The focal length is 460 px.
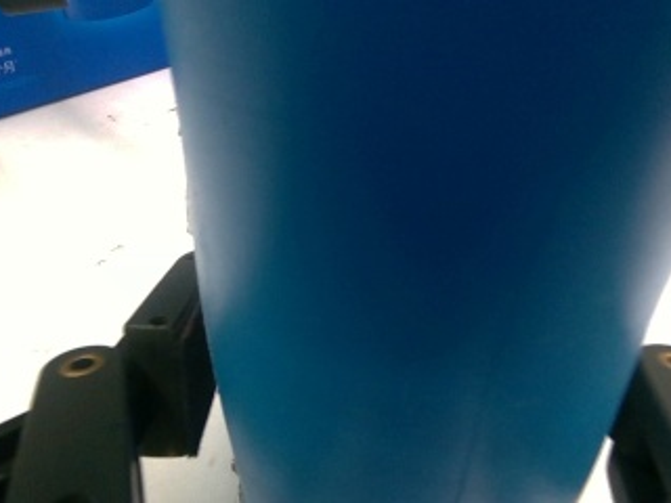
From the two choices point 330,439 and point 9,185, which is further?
point 9,185

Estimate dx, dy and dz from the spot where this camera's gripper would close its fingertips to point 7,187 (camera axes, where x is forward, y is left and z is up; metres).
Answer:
(0.167, 0.214, 0.048)

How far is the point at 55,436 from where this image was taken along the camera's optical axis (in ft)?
0.189

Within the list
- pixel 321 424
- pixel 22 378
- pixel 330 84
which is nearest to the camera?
pixel 330 84

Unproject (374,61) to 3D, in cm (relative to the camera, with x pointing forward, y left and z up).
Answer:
(3.8, -0.3, 1.6)

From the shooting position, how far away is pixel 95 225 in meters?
0.254

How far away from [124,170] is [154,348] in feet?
0.820

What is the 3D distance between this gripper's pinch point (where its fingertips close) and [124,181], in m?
0.225

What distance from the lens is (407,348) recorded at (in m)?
0.052

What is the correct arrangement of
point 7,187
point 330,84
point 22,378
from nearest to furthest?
point 330,84 → point 22,378 → point 7,187

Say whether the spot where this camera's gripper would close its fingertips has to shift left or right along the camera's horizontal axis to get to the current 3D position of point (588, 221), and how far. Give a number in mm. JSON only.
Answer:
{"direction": "right", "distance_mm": 21}

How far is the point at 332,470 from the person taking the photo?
6.4 cm

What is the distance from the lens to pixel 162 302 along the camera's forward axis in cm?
8.3

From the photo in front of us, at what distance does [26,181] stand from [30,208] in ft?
0.114

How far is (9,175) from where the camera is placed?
0.290 m

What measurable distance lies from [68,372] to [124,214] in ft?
0.692

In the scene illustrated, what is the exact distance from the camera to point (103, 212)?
0.262 meters

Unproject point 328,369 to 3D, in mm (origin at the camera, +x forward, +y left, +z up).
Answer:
(56, 1, -14)

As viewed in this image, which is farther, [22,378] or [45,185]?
[45,185]

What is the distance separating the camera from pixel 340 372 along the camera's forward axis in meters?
0.055

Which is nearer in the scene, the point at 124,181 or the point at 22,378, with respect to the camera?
the point at 22,378

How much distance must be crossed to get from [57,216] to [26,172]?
0.063 metres

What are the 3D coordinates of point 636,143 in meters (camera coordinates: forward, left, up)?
(0.042, -0.027, 0.010)

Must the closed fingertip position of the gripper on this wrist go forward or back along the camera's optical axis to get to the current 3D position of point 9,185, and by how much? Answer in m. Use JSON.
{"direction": "forward", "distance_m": 0.169}

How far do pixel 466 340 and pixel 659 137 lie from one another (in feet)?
0.087

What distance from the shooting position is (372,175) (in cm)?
4.3

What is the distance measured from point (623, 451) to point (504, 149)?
0.192ft
